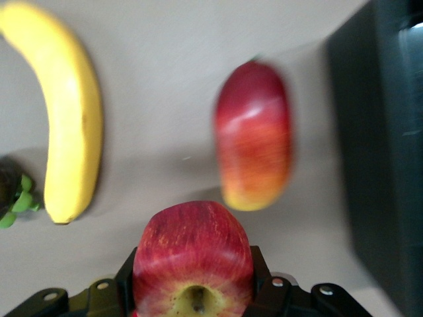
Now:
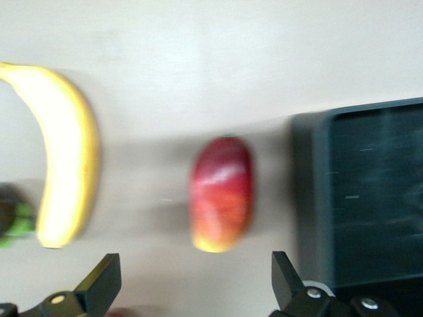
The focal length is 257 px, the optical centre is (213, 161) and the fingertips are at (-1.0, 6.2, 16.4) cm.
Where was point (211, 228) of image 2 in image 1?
[245, 176]
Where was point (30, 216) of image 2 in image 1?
[31, 189]
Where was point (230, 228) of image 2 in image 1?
[269, 172]
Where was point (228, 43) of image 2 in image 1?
out of view
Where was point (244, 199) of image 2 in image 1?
[283, 133]
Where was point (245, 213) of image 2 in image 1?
[286, 152]
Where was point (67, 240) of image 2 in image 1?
[73, 211]
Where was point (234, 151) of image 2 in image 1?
[264, 77]
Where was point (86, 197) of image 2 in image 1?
[88, 155]
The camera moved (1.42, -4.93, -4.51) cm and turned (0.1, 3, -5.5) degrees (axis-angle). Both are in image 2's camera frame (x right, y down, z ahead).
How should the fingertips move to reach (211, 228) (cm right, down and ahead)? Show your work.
Same point in image 1: (245, 176)
Lens distortion: small
With the camera's turn undone = (245, 176) rotated by (-0.1, -3, 5.5) degrees = (230, 179)
Disparity in y = 179 − 228 = -49 px
Pixels from centre = 179 − 161 = 18 px
Depth = (focal length × move down − pixels from centre × move ahead) ÷ disparity = (257 × (-4.93) − 18 × (-4.51)) ÷ (-49) = (-1267.01 − (-81.18)) ÷ (-49) = -1185.83 ÷ (-49) = 24.2 cm
Right of the camera = (x − centre x) × depth ÷ focal length = (211 − 213) × 24.2 ÷ 257 = -0.2 cm
Down from the camera = (y − centre y) × depth ÷ focal length = (228 − 161) × 24.2 ÷ 257 = 6.3 cm
Offset = (right, down, depth) − fingertips = (-0.2, 6.3, 24.2) − (-1.0, 6.2, 16.4) = (0.8, 0.1, 7.8) cm
Between the fingers? no
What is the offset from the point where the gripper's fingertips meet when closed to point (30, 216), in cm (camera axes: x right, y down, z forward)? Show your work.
Same point in image 1: (31, 189)
Lens distortion: small
With the camera's turn undone = (31, 189) rotated by (-0.1, -3, 5.5) degrees = (8, 172)
Disparity in y = 172 − 216 = -44 px
Pixels from centre = 172 − 161 = 11 px
Depth = (focal length × move down − pixels from centre × move ahead) ÷ disparity = (257 × (-4.93) − 11 × (-4.51)) ÷ (-44) = (-1267.01 − (-49.61)) ÷ (-44) = -1217.4 ÷ (-44) = 27.7 cm
Right of the camera ≈ -20.0 cm
Down from the camera ≈ 6.0 cm
Offset = (right, down, depth) − fingertips = (-20.0, 6.0, 27.7) − (-1.0, 6.2, 16.4) = (-19.0, -0.2, 11.3) cm
Between the fingers? no
